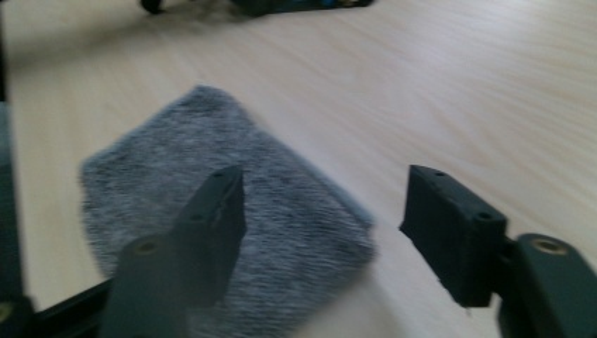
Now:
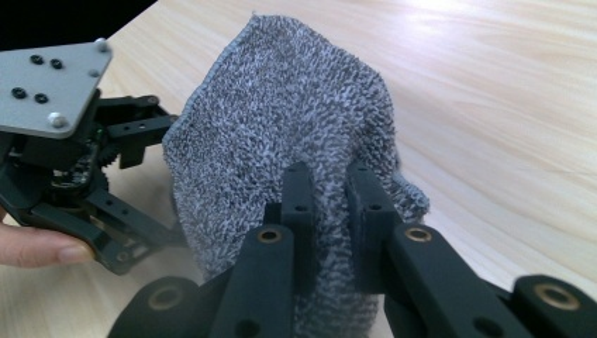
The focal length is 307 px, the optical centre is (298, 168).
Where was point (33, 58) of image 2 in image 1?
moved
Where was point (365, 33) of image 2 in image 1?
out of view
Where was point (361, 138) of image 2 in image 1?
out of view
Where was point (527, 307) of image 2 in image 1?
on the gripper
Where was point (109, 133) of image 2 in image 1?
out of view
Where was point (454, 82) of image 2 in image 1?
out of view
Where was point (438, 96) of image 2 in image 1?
out of view
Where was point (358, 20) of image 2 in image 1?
out of view
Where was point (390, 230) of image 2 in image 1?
on the gripper
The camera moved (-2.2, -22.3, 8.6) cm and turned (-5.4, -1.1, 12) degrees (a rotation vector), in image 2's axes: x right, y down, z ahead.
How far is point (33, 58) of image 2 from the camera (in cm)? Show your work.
Match in image 1: it moved, so can't triangulate
Depth by eye ≈ 14.1 cm
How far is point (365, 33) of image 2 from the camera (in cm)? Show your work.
Match in image 1: out of view, so can't triangulate
Depth by eye ≈ 28.0 cm
